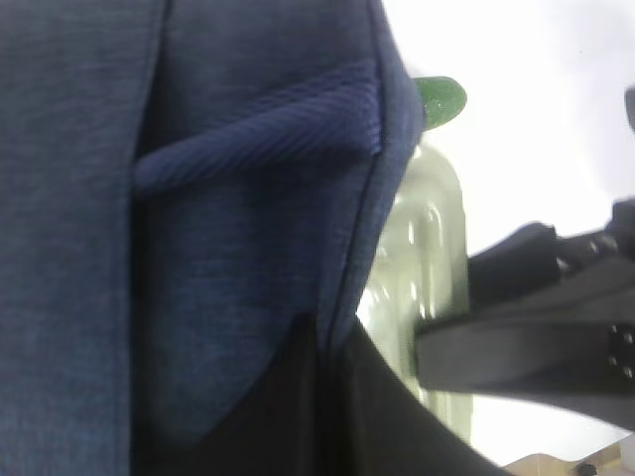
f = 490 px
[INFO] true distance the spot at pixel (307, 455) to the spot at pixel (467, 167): 12 inches
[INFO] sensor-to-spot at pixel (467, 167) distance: 14 inches
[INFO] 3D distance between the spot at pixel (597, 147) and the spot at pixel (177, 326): 15 inches
